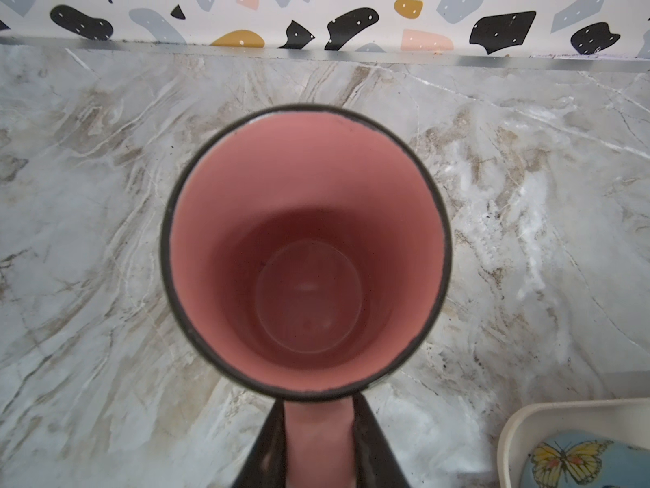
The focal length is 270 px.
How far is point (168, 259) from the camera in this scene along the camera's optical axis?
0.255 ft

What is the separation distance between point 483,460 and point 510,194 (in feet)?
0.600

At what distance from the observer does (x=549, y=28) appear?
281 millimetres

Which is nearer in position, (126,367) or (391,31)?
(126,367)

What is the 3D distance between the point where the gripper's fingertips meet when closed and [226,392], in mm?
109

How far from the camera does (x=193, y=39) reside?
27.9 cm

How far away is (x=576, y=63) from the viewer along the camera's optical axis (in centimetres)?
29.0

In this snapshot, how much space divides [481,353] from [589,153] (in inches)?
7.82

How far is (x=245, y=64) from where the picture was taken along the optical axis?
0.840 feet

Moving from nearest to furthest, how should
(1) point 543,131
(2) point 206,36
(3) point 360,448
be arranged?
(3) point 360,448 → (1) point 543,131 → (2) point 206,36

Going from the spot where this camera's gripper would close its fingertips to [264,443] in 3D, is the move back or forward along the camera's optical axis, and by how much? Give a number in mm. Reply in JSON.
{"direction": "back", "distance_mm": 22}

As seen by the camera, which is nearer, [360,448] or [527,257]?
[360,448]

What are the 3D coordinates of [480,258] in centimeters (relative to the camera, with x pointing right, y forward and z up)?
(11.8, 20.9, -1.1)

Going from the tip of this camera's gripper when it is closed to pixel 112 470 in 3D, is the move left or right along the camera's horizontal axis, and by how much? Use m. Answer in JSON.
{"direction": "left", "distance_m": 0.126}

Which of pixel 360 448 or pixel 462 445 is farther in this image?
pixel 462 445

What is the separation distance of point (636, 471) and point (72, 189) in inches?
15.01

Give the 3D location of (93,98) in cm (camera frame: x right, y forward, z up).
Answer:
(-19.7, 23.7, 11.5)

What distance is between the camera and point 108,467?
6.22 inches

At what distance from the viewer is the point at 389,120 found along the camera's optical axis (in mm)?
245

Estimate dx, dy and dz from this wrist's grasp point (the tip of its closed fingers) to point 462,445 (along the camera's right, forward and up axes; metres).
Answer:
(0.090, 0.079, -0.065)

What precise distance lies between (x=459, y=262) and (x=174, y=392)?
215 mm

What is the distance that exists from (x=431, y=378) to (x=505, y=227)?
126 millimetres

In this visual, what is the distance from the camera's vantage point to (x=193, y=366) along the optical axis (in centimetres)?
17.7

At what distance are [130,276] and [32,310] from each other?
0.211ft

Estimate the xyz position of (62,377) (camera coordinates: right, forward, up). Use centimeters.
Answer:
(-16.9, 17.2, -8.0)

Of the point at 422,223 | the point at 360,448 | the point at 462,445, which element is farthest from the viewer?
the point at 462,445

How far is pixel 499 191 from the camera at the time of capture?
0.748ft
